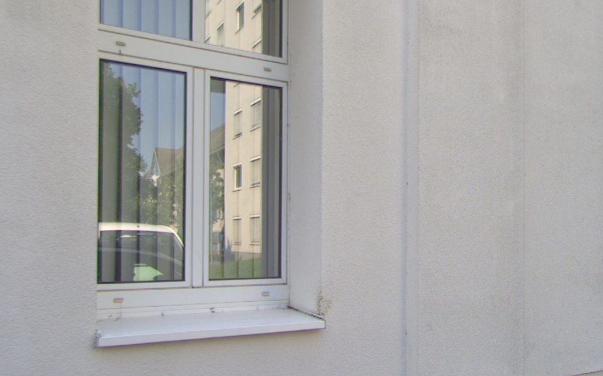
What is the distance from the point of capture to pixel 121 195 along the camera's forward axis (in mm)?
3306

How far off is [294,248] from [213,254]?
27.7 inches

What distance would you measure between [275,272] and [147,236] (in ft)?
2.77

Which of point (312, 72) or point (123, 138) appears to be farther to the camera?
point (123, 138)

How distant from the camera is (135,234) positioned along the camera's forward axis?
3382mm

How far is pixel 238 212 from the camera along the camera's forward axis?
3.79m

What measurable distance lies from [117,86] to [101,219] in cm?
79

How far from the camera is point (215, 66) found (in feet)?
10.3

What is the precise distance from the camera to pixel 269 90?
344 cm

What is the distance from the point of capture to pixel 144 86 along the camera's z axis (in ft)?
11.4

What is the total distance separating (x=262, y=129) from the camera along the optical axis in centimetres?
384

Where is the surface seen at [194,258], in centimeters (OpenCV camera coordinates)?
(-60, 38, 302)

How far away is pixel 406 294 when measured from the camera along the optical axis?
3.12m

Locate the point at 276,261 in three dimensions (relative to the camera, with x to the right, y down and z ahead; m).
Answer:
(-0.16, 0.43, 3.24)

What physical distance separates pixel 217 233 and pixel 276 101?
0.96m

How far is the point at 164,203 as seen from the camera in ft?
11.3

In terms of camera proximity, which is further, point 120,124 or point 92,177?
point 120,124

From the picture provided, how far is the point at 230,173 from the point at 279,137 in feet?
1.60

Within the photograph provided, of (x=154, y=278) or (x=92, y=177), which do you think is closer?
(x=92, y=177)

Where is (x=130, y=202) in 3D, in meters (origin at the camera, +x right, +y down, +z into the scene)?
(-1.06, 0.09, 3.37)

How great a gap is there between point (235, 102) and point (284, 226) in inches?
40.7
